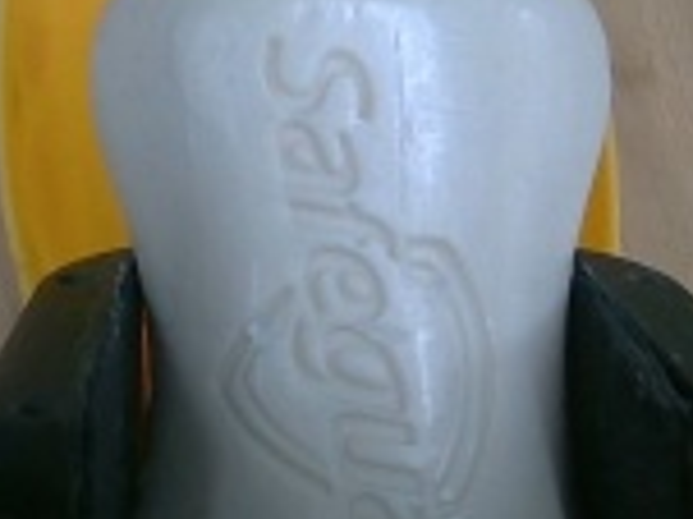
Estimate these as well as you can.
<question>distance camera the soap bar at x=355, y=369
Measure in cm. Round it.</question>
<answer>About 8 cm.</answer>
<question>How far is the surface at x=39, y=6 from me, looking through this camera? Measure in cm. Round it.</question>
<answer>Somewhere near 13 cm.</answer>
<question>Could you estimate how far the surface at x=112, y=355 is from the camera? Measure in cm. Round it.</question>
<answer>About 8 cm from the camera.</answer>
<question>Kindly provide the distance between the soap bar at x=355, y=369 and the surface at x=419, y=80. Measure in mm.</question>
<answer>It comes to 24 mm.</answer>
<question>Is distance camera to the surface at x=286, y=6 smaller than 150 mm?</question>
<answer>Yes.</answer>
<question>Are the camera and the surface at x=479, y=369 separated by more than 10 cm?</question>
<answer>No.</answer>
